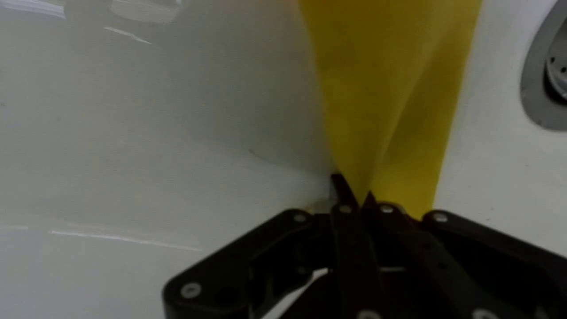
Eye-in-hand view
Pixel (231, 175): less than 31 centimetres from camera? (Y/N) Y
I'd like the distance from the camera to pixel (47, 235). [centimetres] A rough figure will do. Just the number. 15
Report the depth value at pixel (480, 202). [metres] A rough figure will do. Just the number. 0.21
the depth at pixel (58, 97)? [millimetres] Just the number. 125
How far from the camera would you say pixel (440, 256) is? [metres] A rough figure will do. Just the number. 0.09
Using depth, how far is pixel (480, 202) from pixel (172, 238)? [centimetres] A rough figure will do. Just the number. 19
